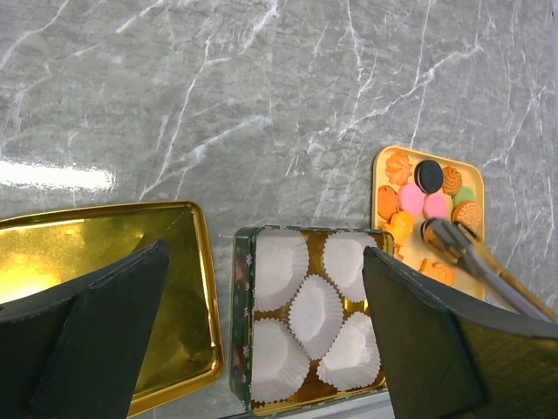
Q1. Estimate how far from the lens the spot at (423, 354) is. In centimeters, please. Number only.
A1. 8.7

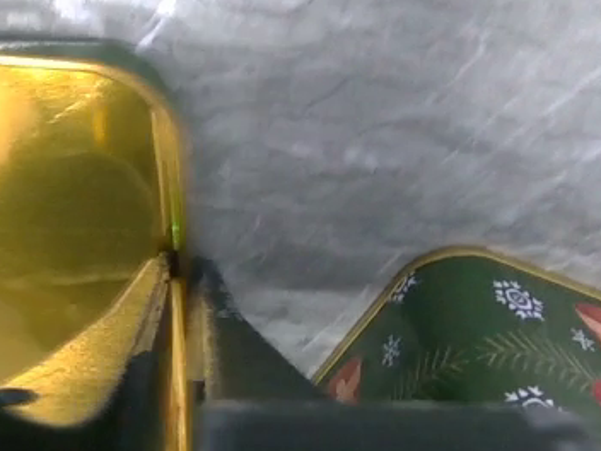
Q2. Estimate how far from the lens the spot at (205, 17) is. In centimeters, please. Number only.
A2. 11.3

